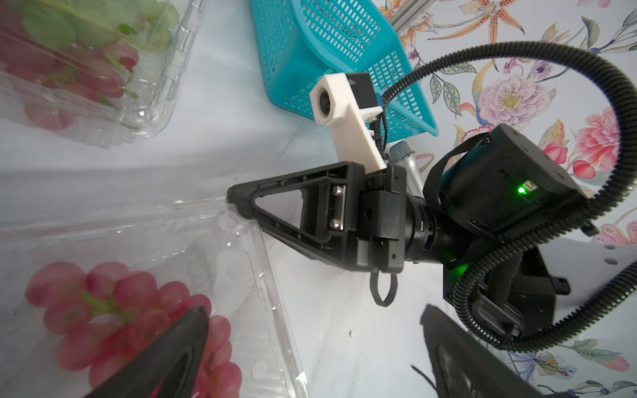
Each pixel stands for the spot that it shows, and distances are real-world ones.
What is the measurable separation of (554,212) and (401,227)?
0.266 feet

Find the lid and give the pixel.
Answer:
[155,223]

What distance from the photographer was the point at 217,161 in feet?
0.676

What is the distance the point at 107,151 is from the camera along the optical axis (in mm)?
153

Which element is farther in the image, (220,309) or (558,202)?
(220,309)

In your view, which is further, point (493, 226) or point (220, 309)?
point (220, 309)

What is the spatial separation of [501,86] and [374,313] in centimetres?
56.5

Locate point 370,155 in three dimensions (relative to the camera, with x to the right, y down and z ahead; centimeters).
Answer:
(4.0, -2.6, 16.4)

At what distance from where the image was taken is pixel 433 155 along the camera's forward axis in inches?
24.65

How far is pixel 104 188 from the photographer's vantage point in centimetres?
14.5

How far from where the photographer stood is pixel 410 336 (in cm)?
31.4

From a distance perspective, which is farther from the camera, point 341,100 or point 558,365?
point 558,365

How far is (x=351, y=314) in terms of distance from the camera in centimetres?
25.4

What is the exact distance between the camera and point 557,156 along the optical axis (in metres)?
0.473

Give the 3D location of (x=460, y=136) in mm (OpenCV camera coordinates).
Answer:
(376, -141, 578)

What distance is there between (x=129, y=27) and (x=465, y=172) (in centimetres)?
22.6

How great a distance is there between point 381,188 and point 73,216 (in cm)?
18.5

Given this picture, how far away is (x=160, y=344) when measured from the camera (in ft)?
0.236
